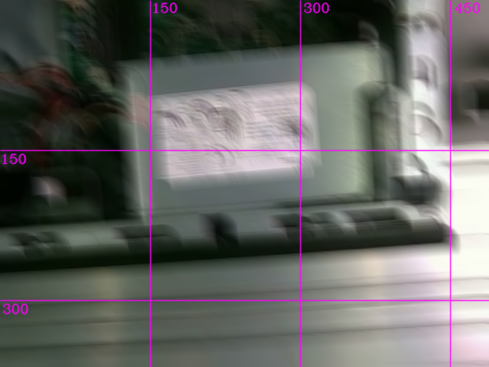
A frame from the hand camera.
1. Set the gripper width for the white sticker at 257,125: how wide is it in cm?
~4.2 cm
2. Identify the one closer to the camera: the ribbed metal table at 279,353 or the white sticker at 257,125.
the white sticker
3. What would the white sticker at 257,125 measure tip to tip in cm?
~7.7 cm
